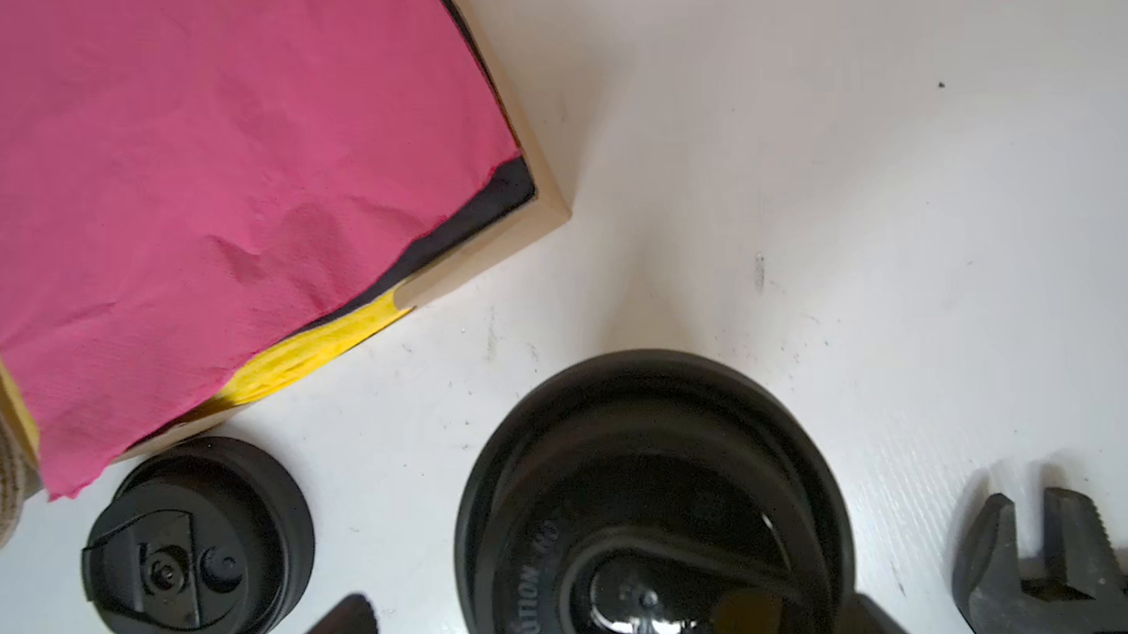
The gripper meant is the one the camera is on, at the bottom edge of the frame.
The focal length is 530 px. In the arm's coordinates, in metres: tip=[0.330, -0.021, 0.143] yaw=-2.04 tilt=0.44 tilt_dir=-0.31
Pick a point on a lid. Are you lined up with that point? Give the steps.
Lid: pixel (653, 566)
Spot straight below the gripper: (604, 590)
Offset right in the image ≈ 0.010 m
Offset up in the image ≈ 0.005 m
Image right, in the arm's axes = (cos(yaw), sin(yaw)) = (cos(-2.04), sin(-2.04)) = (-0.452, -0.892)
Image up, in the arm's axes = (-sin(yaw), cos(yaw)) = (0.892, -0.452)
Move = offset right × image right + offset up × image up = 0.010 × (-0.452, -0.892) + 0.005 × (0.892, -0.452) = (0.000, -0.011) m
Target = tip + move = (0.330, -0.021) + (0.000, -0.011) = (0.330, -0.032) m
Length of the move = √(0.000² + (-0.011)²) = 0.011 m
Lined up (within 0.02 m)? 0.011 < 0.02, so yes
